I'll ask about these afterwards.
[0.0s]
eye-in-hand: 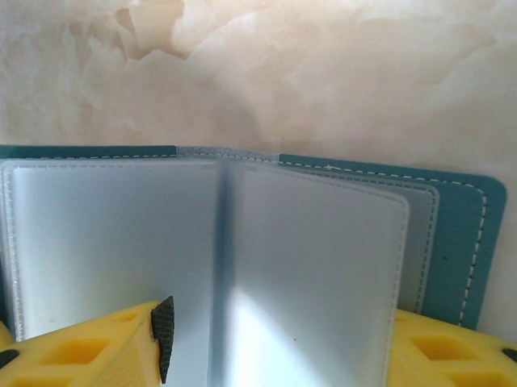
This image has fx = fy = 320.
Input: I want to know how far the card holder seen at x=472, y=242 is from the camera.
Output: 7.7 cm
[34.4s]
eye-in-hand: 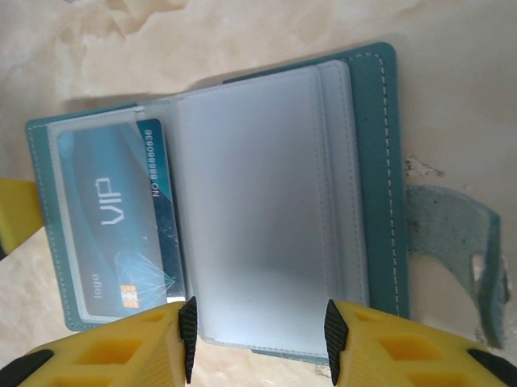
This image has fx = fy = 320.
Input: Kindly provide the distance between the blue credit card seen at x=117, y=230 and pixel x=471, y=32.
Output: 14.1 cm
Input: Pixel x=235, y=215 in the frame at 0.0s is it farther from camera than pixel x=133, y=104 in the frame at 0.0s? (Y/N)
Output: N
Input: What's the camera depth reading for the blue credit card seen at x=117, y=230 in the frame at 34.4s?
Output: 13.6 cm
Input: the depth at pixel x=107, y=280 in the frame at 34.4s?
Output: 14.2 cm
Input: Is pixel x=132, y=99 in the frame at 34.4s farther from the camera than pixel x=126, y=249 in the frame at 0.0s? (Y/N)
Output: Y
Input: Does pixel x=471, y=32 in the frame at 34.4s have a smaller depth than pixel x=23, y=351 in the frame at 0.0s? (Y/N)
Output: N
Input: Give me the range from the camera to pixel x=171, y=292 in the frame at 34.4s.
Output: 13.4 cm
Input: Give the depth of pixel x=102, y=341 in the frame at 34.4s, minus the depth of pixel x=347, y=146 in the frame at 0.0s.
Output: -2.3 cm
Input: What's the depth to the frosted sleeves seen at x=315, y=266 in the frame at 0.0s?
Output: 7.4 cm
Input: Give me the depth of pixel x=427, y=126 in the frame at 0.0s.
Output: 8.0 cm
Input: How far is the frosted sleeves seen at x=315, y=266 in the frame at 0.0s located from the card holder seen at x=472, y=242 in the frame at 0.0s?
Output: 3.9 cm
